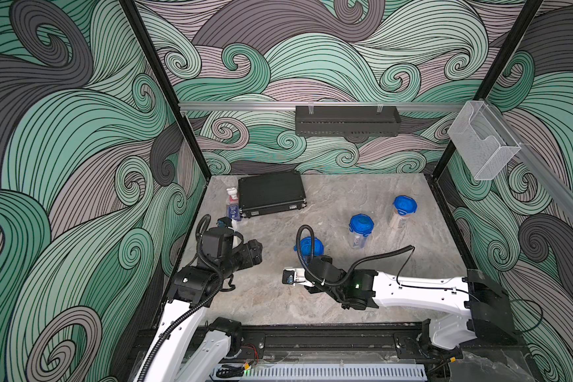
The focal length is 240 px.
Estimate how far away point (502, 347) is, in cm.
75.2
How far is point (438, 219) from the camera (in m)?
1.070
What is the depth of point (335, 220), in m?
1.061
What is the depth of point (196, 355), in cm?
56.0
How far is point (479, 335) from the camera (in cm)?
45.0
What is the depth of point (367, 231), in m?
0.857
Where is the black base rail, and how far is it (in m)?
(382, 340), 0.775 m
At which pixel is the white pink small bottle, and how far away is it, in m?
(231, 201), 1.124 m
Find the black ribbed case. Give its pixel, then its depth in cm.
(285, 191), 106.6 cm
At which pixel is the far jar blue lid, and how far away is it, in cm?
(405, 205), 93.6 cm
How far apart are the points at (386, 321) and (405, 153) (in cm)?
75.6
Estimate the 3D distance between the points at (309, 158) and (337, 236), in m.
0.419
